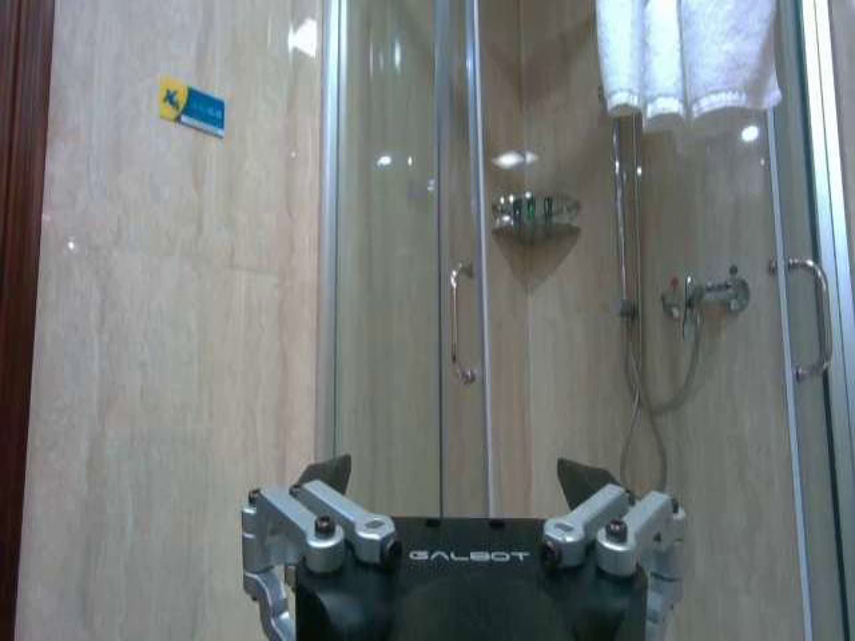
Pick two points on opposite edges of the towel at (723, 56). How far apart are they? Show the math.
Physical size ≈ 11.1 cm
Edge pixels: (683, 59), (773, 54)
Apparent size = √((773 - 683)² + (59 - 54)²) = 90 px
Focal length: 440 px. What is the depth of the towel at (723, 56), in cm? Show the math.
Depth = focal length · physical size / apparent size = 440 · 11.1 / 90 = 54.3 cm
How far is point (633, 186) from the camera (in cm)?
132.2
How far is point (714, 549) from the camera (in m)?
1.114
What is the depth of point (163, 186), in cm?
80.5
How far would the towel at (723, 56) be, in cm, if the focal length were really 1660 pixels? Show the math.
Depth = focal length · physical size / apparent size = 1660 · 11.1 / 90 = 204.7 cm
